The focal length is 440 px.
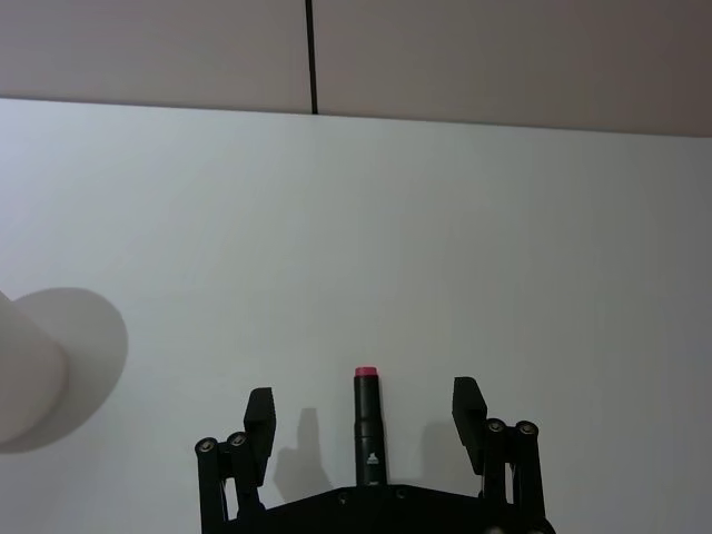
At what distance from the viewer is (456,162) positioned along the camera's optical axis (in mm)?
397

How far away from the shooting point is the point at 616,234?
0.377m

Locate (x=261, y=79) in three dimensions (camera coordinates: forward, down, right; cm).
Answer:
(38.4, -16.6, -8.5)

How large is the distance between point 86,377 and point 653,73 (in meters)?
0.508

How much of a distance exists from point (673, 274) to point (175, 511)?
0.416m

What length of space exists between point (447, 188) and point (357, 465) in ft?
0.784

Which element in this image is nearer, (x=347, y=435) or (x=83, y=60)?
(x=347, y=435)

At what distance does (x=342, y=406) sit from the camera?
0.979 feet

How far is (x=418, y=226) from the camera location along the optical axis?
0.366 m

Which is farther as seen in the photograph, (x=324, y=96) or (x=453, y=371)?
(x=324, y=96)

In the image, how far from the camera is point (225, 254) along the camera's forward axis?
13.81 inches

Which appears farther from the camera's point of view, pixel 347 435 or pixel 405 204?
pixel 405 204

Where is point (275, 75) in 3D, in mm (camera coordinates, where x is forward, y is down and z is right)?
(381, -168, -72)

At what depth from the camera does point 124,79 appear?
0.385m

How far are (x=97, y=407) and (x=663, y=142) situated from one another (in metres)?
0.539

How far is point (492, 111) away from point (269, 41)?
209 millimetres

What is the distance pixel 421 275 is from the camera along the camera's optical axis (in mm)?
346

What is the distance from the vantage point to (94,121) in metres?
0.390

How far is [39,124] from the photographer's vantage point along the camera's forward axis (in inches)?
15.19

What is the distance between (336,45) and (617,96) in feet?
0.843

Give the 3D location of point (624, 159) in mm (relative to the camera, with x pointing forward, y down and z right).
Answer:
(412, -102, 254)
